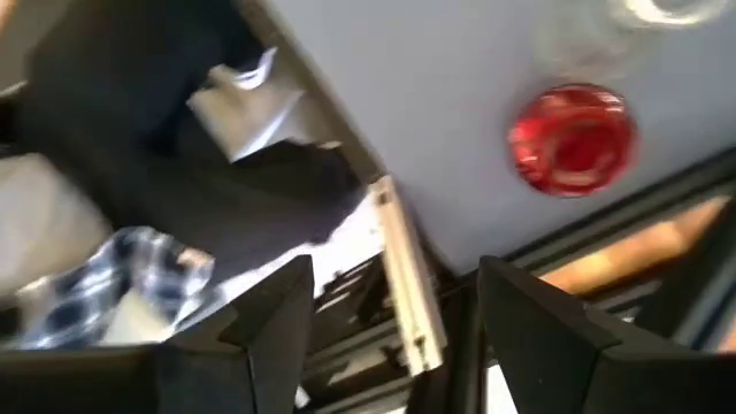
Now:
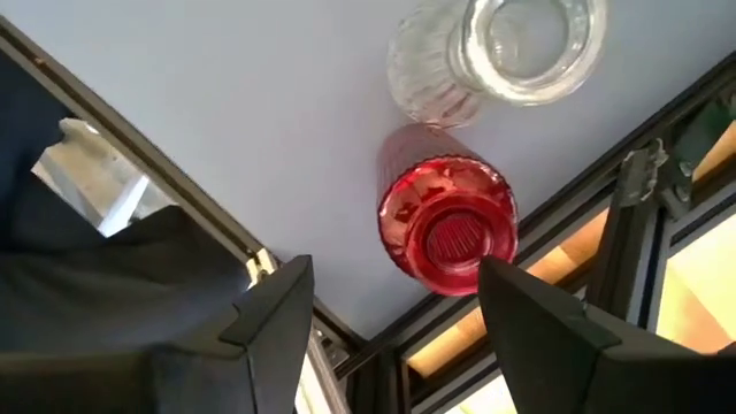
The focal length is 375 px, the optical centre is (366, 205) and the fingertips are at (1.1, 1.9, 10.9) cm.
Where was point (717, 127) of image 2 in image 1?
out of view
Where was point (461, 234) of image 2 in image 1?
[582, 150]
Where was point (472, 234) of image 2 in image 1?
[591, 150]
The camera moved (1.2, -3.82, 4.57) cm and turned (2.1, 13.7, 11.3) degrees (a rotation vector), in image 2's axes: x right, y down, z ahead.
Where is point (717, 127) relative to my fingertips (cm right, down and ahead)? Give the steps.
Match in image 1: out of view, so can't triangulate
Estimated depth ≈ 19.5 cm
Right of the camera ≈ 18.4 cm
Down from the camera ≈ -4.1 cm
Offset = (right, down, depth) - fingertips = (18.4, -4.1, 19.5) - (1.1, 1.9, 10.9) = (17.3, -6.0, 8.6) cm
Between the fingers? no
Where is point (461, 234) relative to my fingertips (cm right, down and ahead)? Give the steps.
Match in image 1: (582, 150)
Lens distortion: small
Without the rotation = (582, 150) rotated by (-2.1, -13.7, -11.3) degrees = (463, 140)
Disparity in y = 140 - 234 = -94 px
Pixels from centre = 140 - 205 = -65 px
Depth = (focal length × move down - pixels from centre × move ahead) / disparity = (375 × (-3.82) - (-65) × 4.57) / (-94) = (-1432.5 - (-297.05)) / (-94) = -1135.45 / (-94) = 12.1 cm
Right of the camera = (x - centre x) × depth / focal length = (461 - 366) × 12.1 / 375 = 3.1 cm
Down from the camera = (y - centre y) × depth / focal length = (234 - 205) × 12.1 / 375 = 0.9 cm
Offset = (right, down, depth) - fingertips = (3.1, 0.9, 12.1) - (1.1, 1.9, 10.9) = (2.0, -1.0, 1.2) cm
Between the fingers? maybe
